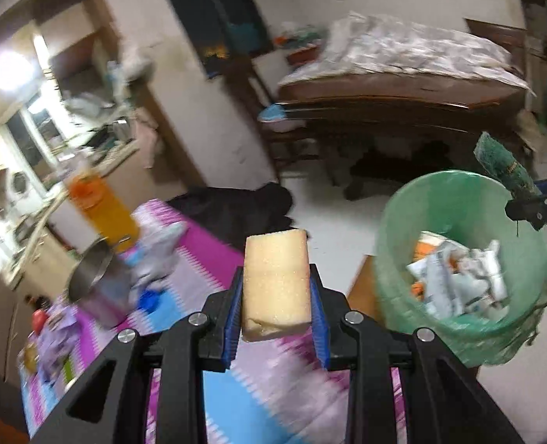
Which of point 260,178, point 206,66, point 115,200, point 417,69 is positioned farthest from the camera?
point 260,178

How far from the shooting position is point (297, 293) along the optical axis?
10.3 cm

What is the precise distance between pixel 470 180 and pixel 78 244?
3353mm

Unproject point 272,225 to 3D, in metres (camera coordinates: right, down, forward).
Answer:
(-0.003, 0.019, 1.395)

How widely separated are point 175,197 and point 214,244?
4.456ft

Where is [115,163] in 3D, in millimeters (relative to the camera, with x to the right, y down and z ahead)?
(-1011, -364, 1248)

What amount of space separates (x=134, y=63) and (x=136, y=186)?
0.80 metres

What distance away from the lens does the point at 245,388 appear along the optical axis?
201 mm

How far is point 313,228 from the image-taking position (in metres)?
1.36

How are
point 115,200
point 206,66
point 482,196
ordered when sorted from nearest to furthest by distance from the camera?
point 482,196
point 115,200
point 206,66

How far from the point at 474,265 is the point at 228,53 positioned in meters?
1.80

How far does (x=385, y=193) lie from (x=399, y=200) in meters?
1.13

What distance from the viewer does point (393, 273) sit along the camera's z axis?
228 mm

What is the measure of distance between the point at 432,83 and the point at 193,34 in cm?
140.5

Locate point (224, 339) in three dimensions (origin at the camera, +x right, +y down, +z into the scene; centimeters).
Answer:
(-1.7, 3.9, 7.2)

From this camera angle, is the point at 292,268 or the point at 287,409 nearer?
the point at 292,268

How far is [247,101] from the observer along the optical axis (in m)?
1.41

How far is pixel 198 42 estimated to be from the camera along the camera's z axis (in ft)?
3.81

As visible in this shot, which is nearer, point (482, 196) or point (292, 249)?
point (292, 249)

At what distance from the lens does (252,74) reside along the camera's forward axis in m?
1.45

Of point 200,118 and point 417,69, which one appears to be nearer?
point 417,69

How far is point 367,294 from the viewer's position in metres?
0.47

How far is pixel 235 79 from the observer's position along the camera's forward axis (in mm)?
1344
